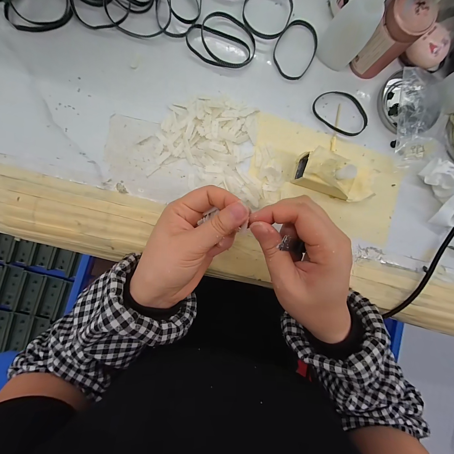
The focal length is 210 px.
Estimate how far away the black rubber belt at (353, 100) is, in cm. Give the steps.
Endpoints: (317, 96), (365, 128)
True size ≈ 7.0 cm
Apparent size = √((365 − 317)² + (128 − 96)²) = 58 px
Distance = focal length × true size ÷ apparent size = 210 × 7.0 ÷ 58 = 25.3 cm
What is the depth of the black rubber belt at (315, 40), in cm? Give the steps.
Endpoints: (295, 19), (295, 80)
True size ≈ 7.2 cm
Apparent size = 80 − 19 = 61 px
Distance = focal length × true size ÷ apparent size = 210 × 7.2 ÷ 61 = 24.8 cm
